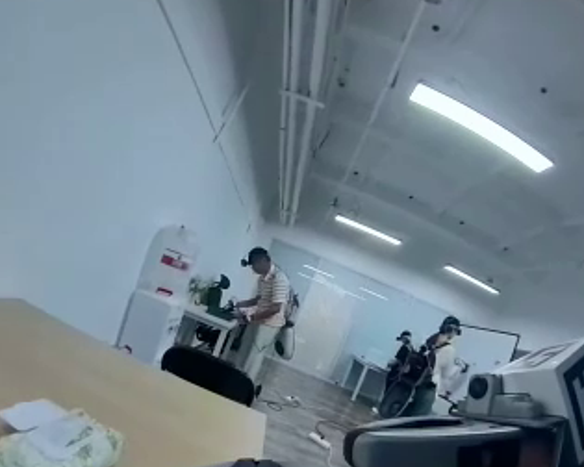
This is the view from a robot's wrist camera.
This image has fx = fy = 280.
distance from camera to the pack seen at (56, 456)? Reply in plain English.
0.18 m from the camera.
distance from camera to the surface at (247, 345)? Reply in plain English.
2.92 m from the camera.
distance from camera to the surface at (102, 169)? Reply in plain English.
1.15 m from the camera.
